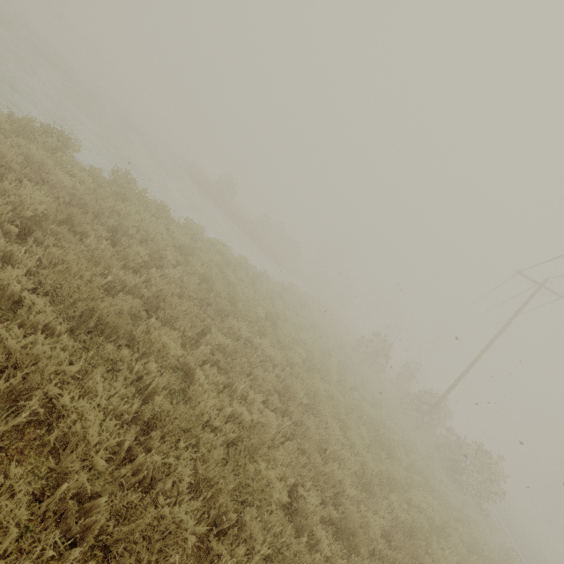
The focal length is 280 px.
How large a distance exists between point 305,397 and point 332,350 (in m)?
7.93

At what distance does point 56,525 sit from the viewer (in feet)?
7.84

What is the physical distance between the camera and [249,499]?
372 cm

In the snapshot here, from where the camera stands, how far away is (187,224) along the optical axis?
36.2ft

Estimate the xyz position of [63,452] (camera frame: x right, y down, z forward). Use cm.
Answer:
(-216, 168, 279)

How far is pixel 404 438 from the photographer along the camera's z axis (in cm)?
1273

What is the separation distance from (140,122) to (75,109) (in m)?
17.7

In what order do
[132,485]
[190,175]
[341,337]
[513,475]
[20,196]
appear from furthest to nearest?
[513,475] > [190,175] > [341,337] > [20,196] > [132,485]

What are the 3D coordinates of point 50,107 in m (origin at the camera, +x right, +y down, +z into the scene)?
(-8.66, -6.55, 10.55)

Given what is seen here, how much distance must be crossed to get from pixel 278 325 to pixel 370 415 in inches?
210

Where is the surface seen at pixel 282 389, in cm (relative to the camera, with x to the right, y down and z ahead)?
(1, 291, 767)

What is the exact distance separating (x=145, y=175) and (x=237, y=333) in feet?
37.1

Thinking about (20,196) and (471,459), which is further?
(471,459)

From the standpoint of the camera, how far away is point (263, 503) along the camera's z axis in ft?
12.6

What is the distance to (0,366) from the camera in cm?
296

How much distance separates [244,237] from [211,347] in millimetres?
19883

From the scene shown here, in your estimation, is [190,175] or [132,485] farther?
[190,175]

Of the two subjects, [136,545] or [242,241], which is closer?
[136,545]

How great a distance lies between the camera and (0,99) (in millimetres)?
7844

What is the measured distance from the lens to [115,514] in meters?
2.79

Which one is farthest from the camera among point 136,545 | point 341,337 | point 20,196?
point 341,337

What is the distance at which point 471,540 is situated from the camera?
888 cm
